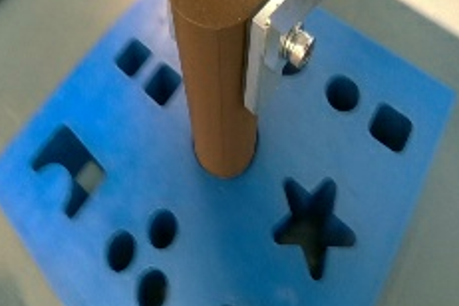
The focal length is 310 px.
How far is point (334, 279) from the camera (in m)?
0.166
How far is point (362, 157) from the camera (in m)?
0.191
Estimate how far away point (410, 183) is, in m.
0.182
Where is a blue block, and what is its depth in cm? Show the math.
Location: (106, 187)
Edge pixels: (34, 117), (391, 263)
Size in pixels = sqrt((391 - 34)^2 + (263 - 117)^2) = 386 px
True size: about 24.1 cm
Depth = focal length * true size / size in pixels = 310 * 24.1 / 386 = 19.4 cm
